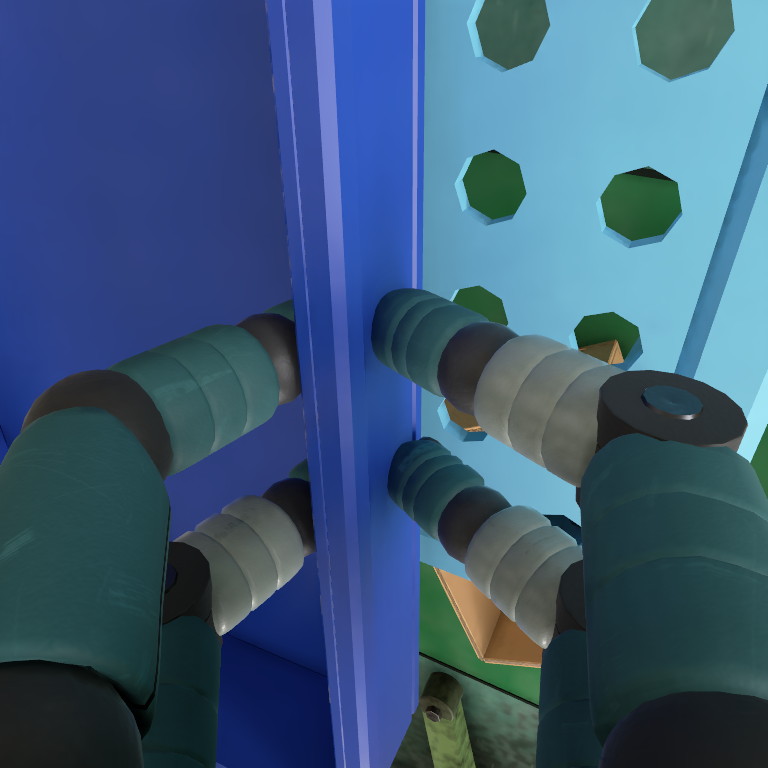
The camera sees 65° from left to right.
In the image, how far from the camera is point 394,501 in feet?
0.428

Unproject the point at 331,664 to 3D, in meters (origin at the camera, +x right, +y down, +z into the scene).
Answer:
(-0.011, 0.059, 0.125)

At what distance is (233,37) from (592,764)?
0.447ft

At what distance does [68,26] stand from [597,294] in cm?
13.2

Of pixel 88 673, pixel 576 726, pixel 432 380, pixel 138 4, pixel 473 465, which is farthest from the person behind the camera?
pixel 473 465

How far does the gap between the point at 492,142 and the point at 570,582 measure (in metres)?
0.086

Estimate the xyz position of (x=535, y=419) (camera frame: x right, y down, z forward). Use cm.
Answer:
(2.1, 0.5, 8.4)

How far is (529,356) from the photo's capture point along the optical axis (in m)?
0.088

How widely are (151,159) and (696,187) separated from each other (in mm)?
117

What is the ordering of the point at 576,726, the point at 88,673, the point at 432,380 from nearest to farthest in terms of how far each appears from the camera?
1. the point at 88,673
2. the point at 576,726
3. the point at 432,380

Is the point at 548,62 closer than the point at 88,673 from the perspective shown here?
No

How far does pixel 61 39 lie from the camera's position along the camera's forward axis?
137 mm

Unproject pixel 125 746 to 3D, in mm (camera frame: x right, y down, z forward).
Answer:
(-19, 27, 45)

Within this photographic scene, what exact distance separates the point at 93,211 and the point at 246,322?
85 mm

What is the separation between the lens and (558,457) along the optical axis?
8.2 cm

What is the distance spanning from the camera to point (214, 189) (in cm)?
13.6

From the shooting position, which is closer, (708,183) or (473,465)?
(708,183)

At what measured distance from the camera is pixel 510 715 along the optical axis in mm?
942

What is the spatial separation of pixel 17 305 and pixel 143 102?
0.089 meters

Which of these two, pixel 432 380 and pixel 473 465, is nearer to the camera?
pixel 432 380

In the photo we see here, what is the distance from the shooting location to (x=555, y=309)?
133mm

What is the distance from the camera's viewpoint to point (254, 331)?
96 millimetres

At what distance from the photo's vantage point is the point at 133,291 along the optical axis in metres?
0.161
